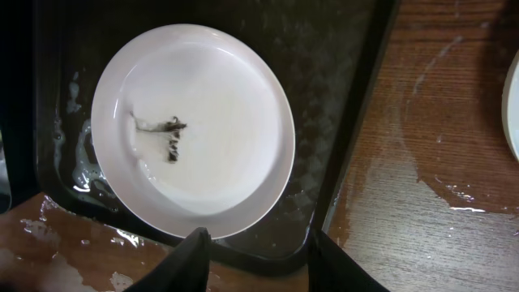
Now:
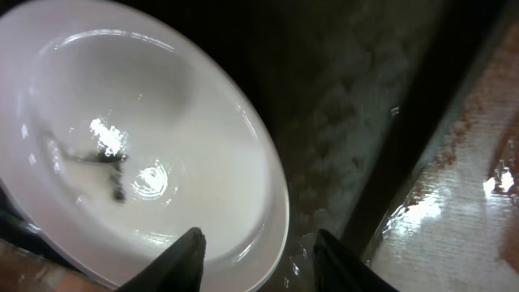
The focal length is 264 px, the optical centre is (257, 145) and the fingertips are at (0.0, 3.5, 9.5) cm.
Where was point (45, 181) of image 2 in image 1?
[118, 155]
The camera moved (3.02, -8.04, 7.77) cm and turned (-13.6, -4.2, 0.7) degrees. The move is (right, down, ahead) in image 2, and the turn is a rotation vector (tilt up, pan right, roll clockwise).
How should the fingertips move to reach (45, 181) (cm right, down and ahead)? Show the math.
Same point in image 1: (118, 155)
Lens distortion: small
Without the rotation = (118, 155) rotated by (13.6, 4.2, -0.7) degrees = (139, 94)
Parallax in x = 139 - 45 = 94 px
Pixels from centre = 139 - 257 = -118 px
Depth = (focal length · move right - pixels from centre · move ahead) / parallax = (264 · 3.02 - (-118) · 7.77) / 94 = (797.28 - (-916.86)) / 94 = 1714.14 / 94 = 18.2 cm
Right of the camera ≈ -14.8 cm
Down from the camera ≈ 2.5 cm
Offset = (right, down, depth) - fingertips = (-14.8, 2.5, 18.2) - (0.0, 3.5, 9.5) = (-14.8, -1.0, 8.7) cm
Would closing now pinch that exact spot? no
